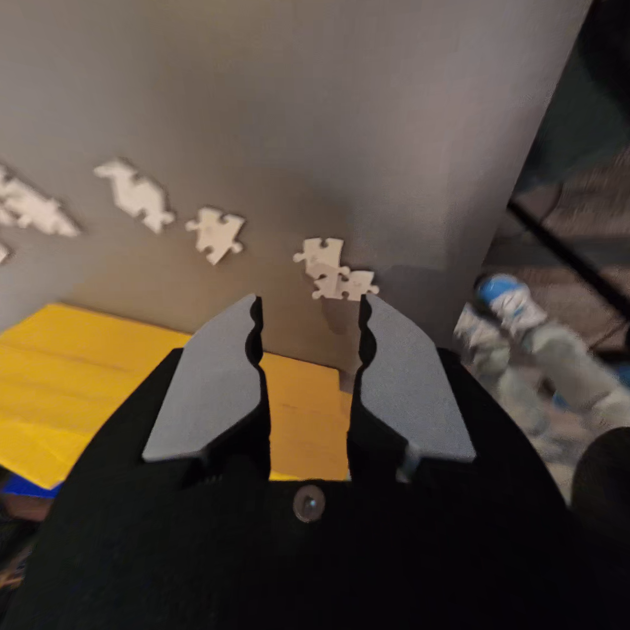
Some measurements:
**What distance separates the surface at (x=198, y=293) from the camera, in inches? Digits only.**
8.3

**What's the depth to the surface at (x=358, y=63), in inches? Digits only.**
4.3

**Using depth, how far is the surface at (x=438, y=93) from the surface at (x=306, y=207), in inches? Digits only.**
3.0

